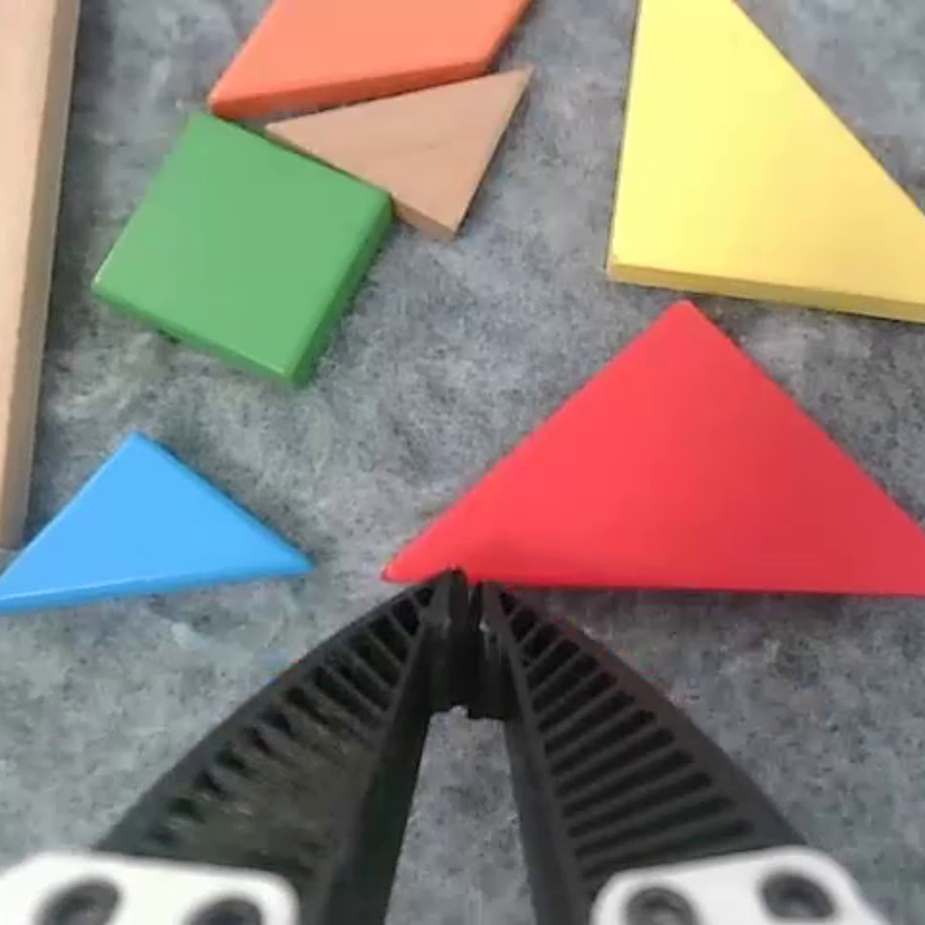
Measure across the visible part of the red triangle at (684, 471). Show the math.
Actual size ≈ 4.7 cm
Edge pixels: (681, 590), (689, 303)
Size in the image = √((689 - 681)² + (590 - 303)²) = 287 px
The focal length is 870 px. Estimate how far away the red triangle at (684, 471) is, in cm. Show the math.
Distance = focal length × actual size / size in the image = 870 × 4.7 / 287 = 14.2 cm
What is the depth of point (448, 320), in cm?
14.8
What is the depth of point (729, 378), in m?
0.141
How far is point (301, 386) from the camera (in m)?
0.143
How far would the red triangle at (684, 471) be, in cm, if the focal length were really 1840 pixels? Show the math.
Distance = focal length × actual size / size in the image = 1840 × 4.7 / 287 = 30.1 cm
